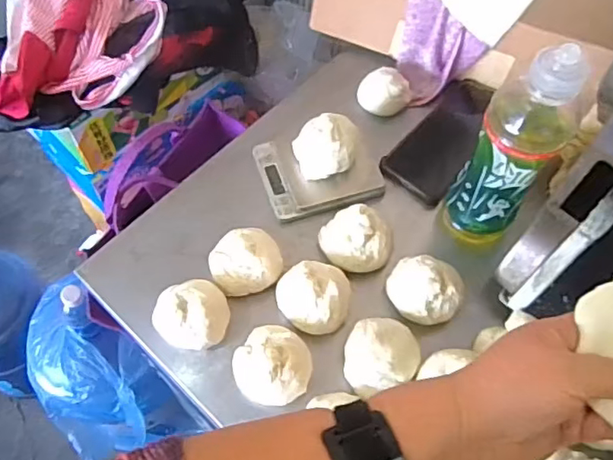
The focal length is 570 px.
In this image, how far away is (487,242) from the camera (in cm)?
63.6

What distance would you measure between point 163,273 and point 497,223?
0.347m

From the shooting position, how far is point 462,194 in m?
0.585

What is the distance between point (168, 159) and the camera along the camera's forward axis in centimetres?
83.7

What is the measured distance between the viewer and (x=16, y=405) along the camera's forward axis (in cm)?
126.3

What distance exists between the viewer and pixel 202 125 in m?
0.867

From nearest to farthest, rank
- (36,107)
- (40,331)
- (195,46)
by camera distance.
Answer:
(36,107) → (195,46) → (40,331)

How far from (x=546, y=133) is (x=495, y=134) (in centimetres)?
3.8

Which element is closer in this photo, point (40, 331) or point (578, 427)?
point (578, 427)

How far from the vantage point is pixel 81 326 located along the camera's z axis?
91.9cm

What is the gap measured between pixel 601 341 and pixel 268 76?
84.2 cm

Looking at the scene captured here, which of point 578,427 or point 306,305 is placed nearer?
point 578,427

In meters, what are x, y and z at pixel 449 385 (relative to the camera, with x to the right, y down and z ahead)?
(0.078, 0.086, 0.321)

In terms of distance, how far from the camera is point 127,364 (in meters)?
0.930

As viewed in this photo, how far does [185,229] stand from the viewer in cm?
62.8

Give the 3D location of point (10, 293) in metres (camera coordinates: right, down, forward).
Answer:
(-0.599, 0.129, 1.087)

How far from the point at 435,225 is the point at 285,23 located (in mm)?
554

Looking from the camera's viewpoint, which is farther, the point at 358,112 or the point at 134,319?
the point at 358,112

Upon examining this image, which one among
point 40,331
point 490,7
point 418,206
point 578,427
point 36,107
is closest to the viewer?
point 578,427

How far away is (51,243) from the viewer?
1.609 metres

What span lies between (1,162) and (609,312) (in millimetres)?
1682

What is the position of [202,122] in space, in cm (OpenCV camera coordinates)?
(-16.1, -16.2, 86.6)

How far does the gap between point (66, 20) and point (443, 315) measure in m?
0.665
